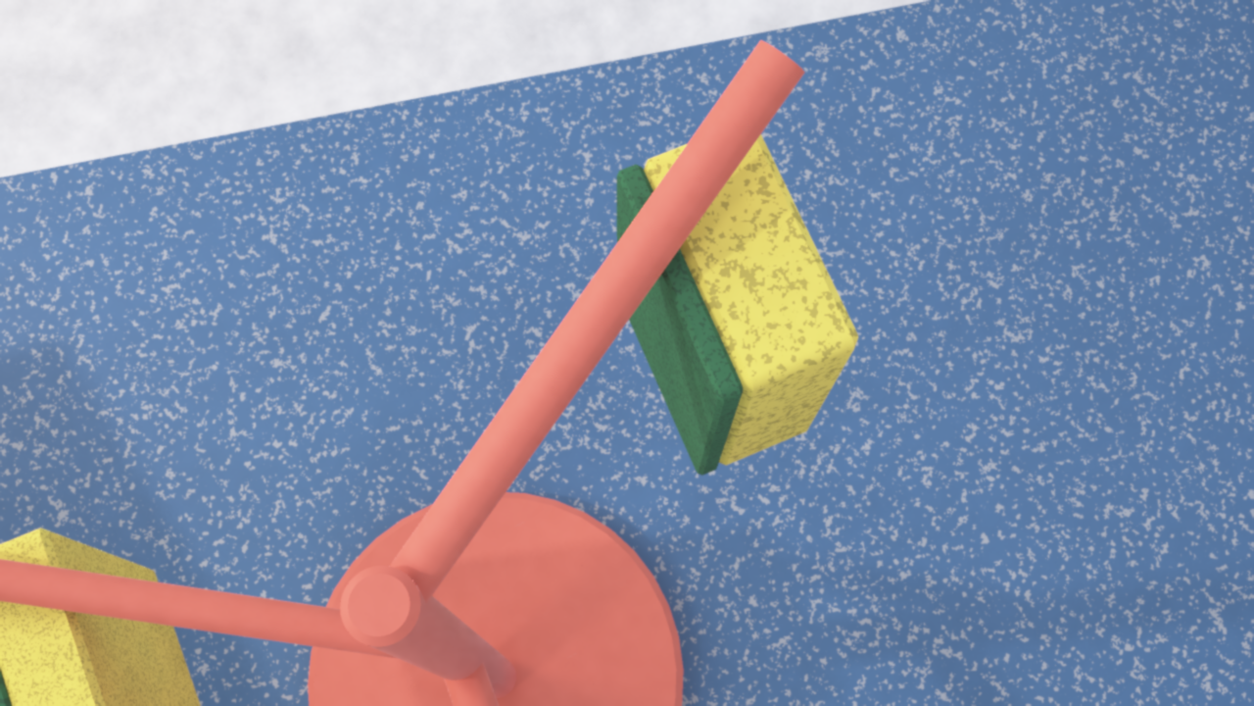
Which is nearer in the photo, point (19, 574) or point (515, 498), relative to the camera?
point (19, 574)

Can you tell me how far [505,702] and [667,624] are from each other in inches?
2.92

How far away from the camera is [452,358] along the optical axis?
0.650 m

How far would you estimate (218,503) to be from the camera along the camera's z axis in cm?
63.2

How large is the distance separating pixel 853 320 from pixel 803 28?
146 mm

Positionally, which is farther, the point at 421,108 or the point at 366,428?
the point at 421,108

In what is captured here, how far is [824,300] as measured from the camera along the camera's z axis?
31.6 centimetres

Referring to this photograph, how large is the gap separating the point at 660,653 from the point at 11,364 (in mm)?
316

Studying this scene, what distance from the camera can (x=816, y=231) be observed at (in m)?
0.667

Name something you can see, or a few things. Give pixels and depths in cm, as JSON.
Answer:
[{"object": "sponge", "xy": [739, 315], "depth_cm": 31.5}]

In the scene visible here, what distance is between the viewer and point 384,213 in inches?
26.30

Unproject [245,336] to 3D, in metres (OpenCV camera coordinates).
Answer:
(-0.171, -0.007, 0.652)

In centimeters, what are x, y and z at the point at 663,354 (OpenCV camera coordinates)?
(0.9, 0.0, 36.6)

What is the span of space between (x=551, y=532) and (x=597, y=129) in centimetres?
19.2

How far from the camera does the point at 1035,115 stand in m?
0.682

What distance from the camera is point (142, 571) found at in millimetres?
503

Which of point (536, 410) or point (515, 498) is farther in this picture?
point (515, 498)

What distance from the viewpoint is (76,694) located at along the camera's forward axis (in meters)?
0.408
